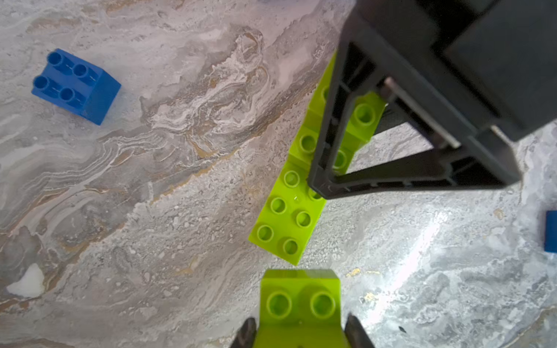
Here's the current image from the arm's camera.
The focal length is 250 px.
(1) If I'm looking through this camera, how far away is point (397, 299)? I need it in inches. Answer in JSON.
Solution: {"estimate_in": 6.8}
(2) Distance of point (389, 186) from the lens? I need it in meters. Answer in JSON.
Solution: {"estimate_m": 0.100}
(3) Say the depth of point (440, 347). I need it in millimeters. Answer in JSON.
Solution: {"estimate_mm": 166}
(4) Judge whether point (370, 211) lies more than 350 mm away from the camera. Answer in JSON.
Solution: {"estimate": false}
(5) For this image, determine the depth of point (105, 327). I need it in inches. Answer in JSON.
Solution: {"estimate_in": 6.6}
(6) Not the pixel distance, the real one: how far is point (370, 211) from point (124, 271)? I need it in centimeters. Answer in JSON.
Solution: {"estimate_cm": 17.6}
